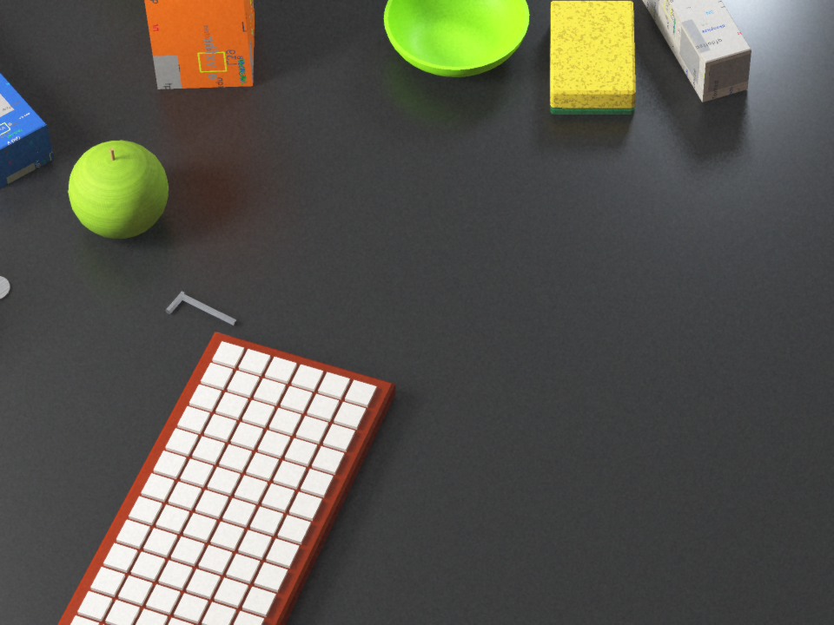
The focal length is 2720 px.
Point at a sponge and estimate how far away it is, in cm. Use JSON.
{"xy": [592, 57], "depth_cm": 195.5}
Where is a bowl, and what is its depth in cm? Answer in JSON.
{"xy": [456, 33], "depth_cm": 200.2}
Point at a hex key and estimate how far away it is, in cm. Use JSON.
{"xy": [200, 305], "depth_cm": 185.0}
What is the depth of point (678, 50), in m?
1.976
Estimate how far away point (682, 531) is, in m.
1.731
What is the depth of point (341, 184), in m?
1.920
